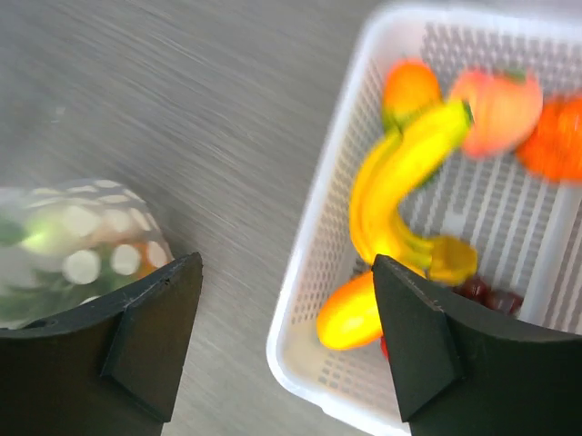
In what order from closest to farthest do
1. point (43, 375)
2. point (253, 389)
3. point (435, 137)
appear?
1. point (43, 375)
2. point (435, 137)
3. point (253, 389)

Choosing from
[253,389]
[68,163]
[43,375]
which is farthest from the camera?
[68,163]

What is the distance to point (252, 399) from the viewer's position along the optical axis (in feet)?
1.341

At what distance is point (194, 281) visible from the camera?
14.1 centimetres

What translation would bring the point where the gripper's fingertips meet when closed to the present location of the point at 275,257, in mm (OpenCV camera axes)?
(-17, 29, 268)

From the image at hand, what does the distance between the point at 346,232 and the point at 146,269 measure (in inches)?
8.09

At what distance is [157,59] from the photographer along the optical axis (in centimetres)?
47.4

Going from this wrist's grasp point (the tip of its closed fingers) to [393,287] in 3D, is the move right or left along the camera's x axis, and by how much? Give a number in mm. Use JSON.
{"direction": "right", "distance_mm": 36}

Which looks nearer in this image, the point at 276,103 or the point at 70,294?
the point at 70,294

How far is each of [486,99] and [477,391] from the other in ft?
0.927

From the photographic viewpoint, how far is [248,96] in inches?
17.38

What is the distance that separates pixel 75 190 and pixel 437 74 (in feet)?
1.216

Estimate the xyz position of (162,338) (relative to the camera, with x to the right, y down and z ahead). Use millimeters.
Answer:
(-39, 36, 105)

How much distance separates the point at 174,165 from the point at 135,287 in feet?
1.244

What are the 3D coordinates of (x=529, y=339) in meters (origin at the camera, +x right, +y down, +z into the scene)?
(0.041, 0.021, 0.060)

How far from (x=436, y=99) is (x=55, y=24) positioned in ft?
1.792

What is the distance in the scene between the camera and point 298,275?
0.304m

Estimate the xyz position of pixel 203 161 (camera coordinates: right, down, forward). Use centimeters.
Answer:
(-11.2, -7.1, 44.7)

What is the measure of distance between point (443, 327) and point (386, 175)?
220 millimetres

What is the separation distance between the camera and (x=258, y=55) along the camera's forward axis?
44.3 cm

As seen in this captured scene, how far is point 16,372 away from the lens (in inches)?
2.09

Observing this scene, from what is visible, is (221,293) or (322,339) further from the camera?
(221,293)

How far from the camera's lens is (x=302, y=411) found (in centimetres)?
39.5

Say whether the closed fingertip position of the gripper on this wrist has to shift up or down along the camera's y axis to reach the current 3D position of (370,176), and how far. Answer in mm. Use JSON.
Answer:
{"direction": "up", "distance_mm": 54}

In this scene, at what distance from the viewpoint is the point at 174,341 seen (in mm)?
117

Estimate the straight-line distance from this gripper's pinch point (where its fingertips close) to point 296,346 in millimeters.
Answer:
196

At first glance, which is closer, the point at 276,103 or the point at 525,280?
the point at 525,280
